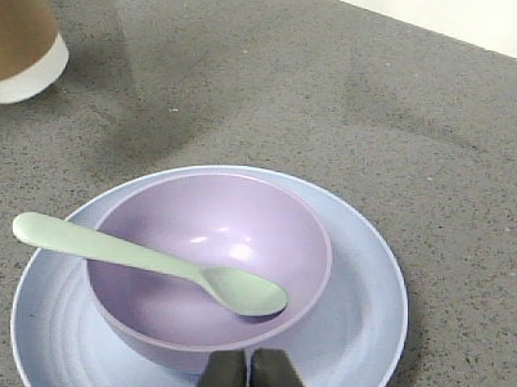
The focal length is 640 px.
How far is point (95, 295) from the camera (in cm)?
32.7
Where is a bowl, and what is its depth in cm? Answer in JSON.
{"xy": [208, 219], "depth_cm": 41.4}
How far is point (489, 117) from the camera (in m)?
0.547
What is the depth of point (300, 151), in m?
0.518
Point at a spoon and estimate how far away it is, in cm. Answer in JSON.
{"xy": [246, 293], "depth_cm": 38.1}
